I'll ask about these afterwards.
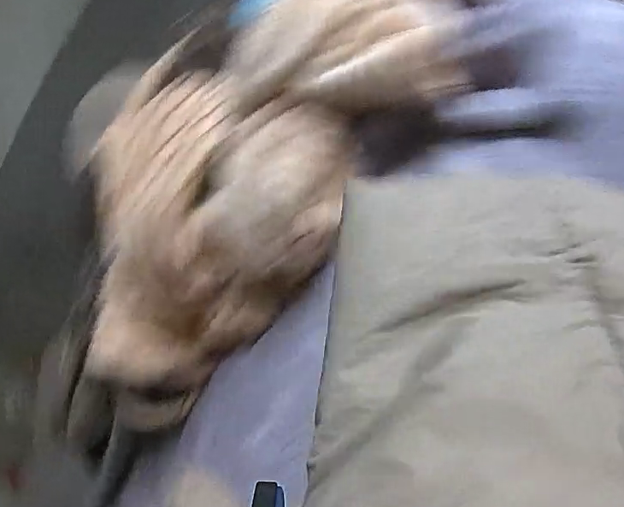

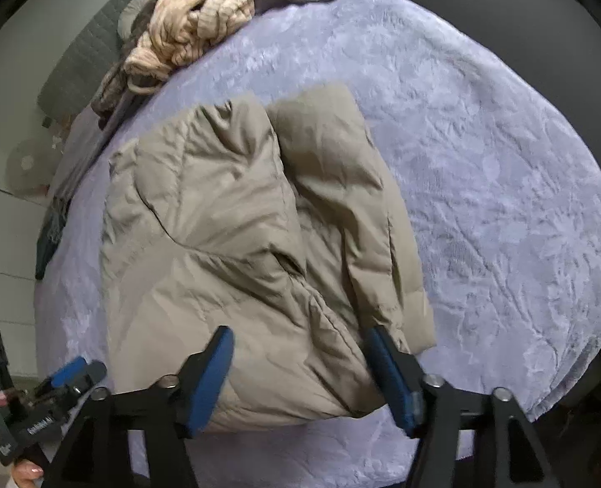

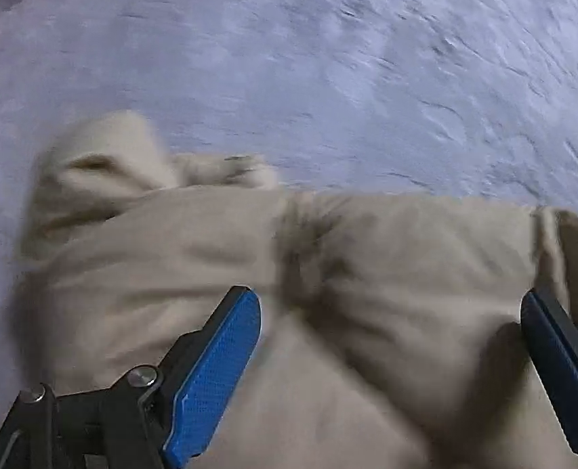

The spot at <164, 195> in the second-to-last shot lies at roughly 0.207 m from the camera.
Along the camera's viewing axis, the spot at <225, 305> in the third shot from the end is 0.608 m out.
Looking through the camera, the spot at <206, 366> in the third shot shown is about 0.090 m away.
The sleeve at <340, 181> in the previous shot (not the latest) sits 0.187 m from the camera.
